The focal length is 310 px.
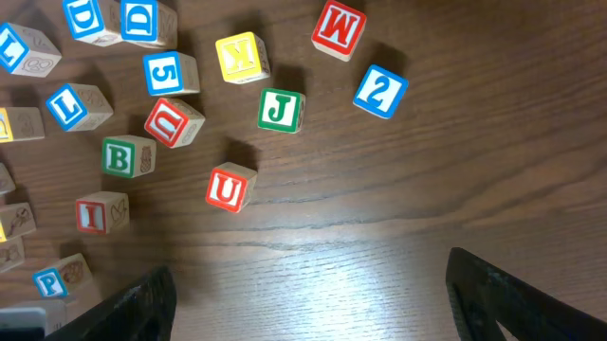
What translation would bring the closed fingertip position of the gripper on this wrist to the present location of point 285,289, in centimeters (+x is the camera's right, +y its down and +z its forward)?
(-1.3, 7.9, 19.5)

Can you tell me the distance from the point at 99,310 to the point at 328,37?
0.664 feet

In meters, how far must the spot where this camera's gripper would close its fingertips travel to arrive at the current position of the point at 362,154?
0.18

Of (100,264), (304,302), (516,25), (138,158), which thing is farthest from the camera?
(100,264)

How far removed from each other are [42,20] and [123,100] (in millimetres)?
102

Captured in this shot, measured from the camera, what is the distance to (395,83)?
214 mm

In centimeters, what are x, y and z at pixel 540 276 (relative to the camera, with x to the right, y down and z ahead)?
(19.9, 8.9, 25.3)

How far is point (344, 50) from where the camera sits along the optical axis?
21.5cm

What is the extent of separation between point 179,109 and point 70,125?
100 millimetres

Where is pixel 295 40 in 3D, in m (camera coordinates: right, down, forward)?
(-0.004, -0.104, 0.247)

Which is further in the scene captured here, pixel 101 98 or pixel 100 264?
pixel 100 264

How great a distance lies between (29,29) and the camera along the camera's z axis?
265 mm

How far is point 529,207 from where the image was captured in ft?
0.80

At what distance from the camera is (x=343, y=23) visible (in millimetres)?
211

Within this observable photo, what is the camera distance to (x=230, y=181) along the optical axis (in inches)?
9.64

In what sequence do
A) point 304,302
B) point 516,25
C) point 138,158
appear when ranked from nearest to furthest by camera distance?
point 516,25
point 138,158
point 304,302

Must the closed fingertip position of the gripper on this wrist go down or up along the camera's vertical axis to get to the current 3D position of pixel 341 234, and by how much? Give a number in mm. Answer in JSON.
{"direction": "down", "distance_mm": 23}

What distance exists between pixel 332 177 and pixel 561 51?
0.19 m

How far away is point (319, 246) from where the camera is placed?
0.28m

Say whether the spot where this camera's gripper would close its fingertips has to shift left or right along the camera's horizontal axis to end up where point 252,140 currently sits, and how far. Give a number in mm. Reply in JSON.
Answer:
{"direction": "left", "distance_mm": 41}

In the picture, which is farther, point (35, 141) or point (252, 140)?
point (35, 141)

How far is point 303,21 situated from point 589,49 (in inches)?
8.22

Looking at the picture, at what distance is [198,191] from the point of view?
0.931 feet

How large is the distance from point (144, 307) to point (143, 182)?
23.9cm

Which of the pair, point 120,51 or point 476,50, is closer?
point 476,50

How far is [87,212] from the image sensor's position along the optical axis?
0.887ft

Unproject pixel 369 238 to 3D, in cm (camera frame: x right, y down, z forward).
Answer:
(6.0, 6.0, 26.8)
